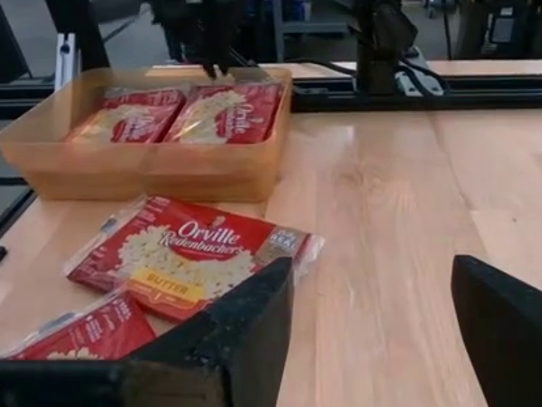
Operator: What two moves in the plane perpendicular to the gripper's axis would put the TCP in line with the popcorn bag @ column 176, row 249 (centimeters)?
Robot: Shift 13.3 cm to the left and 9.7 cm down.
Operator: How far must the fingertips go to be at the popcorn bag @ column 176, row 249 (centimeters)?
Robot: Distance is 26.0 cm.
